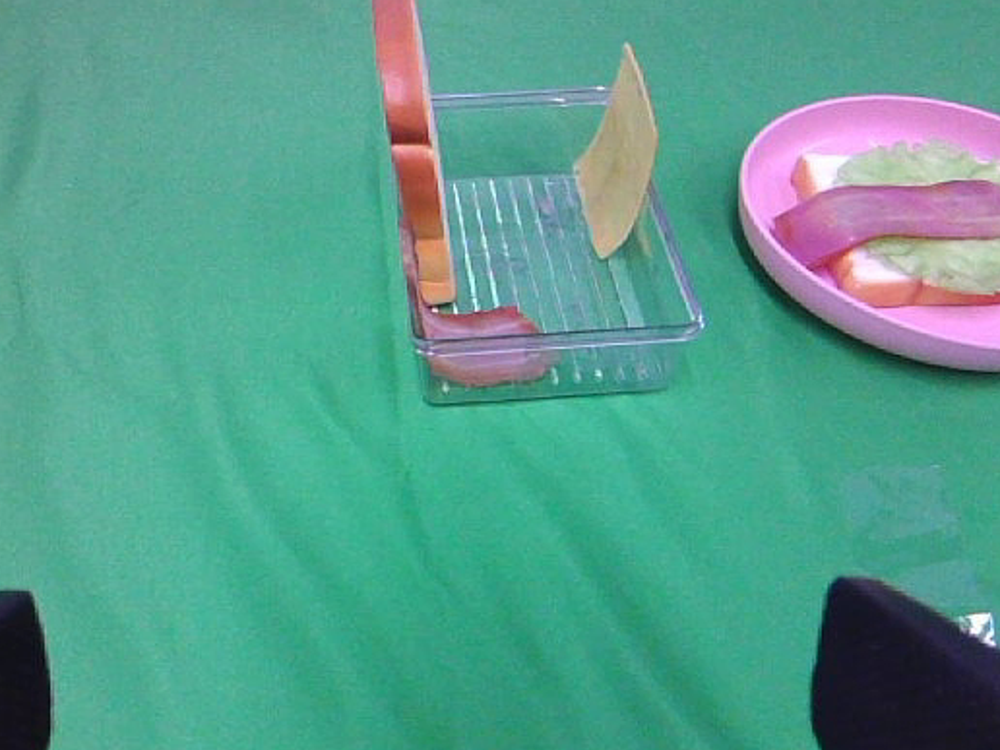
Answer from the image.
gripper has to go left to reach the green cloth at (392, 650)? Yes
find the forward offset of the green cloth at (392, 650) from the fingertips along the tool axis 8.6 in
